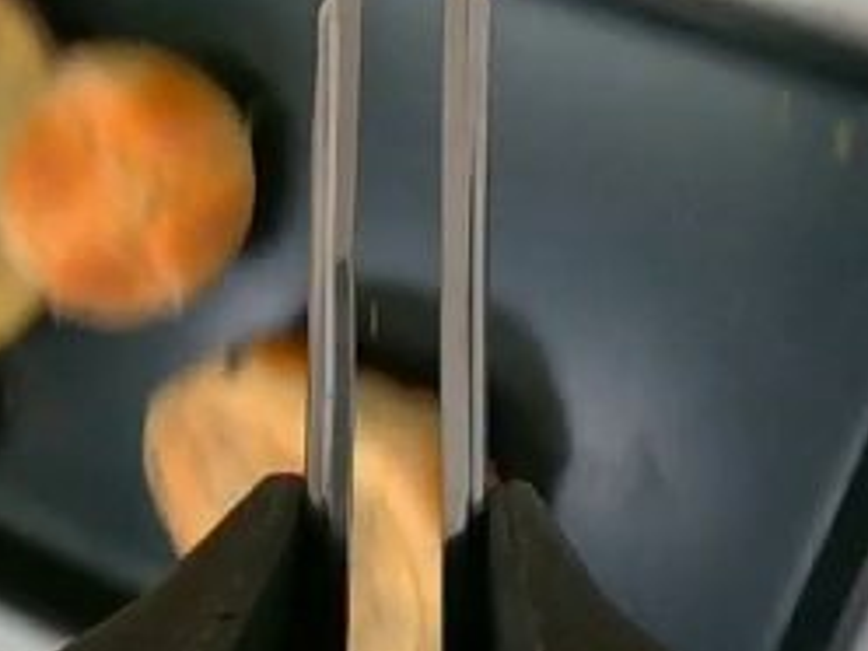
> Compute the depth of the black tray in camera coordinates. (in inches)
13.0 inches
> need width of the round bun at column 127, row 183
(in inches)
2.4 inches
